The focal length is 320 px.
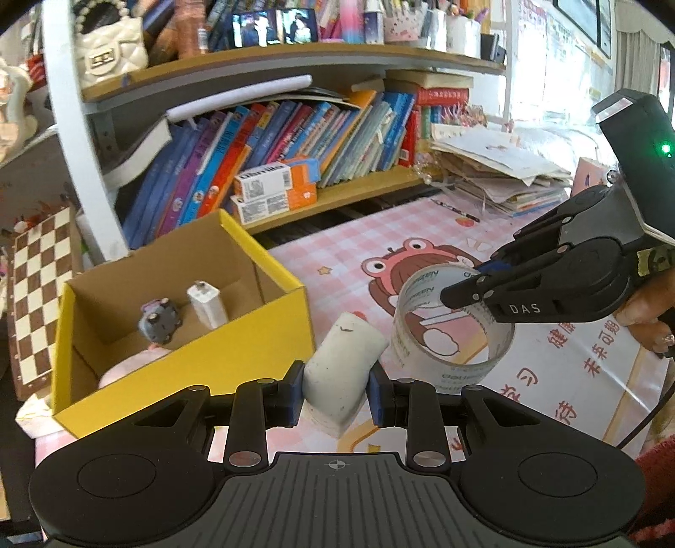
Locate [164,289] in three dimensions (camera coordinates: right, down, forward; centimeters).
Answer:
(-23.4, -0.2, 37.7)

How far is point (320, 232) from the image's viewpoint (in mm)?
546

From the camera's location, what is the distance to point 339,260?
0.479 meters

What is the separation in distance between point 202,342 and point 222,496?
0.588ft

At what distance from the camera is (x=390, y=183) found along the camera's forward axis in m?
0.623

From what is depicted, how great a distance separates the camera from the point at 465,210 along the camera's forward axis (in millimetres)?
605

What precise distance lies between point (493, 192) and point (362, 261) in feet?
1.043

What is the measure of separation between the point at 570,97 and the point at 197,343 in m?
2.319

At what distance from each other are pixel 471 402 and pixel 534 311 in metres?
0.085

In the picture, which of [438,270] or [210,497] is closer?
[210,497]

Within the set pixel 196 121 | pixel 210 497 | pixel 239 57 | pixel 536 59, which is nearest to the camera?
pixel 210 497

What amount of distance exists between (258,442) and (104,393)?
0.188m

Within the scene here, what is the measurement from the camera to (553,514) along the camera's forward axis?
0.117 ft

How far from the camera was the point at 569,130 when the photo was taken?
1399mm

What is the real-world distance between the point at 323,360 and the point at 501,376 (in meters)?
0.256

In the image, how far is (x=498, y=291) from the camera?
159 mm

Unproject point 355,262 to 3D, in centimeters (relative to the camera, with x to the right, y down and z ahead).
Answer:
(2.5, -4.3, 47.4)

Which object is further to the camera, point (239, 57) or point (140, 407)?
point (239, 57)

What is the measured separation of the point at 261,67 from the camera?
443 millimetres

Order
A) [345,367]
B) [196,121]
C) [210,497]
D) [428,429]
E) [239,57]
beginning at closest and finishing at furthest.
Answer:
[210,497], [428,429], [345,367], [239,57], [196,121]

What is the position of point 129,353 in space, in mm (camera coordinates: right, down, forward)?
(-276, 82, 343)

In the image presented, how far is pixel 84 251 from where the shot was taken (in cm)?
38.7

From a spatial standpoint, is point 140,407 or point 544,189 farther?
point 544,189
